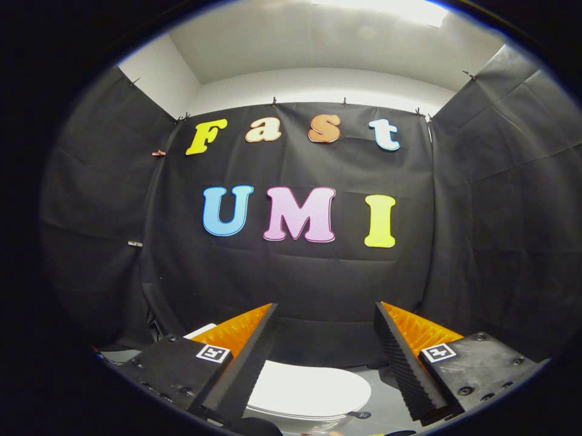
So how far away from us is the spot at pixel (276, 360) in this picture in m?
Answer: 0.875 m
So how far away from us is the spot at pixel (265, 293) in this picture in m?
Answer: 0.961 m
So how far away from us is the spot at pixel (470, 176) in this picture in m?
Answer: 0.690 m
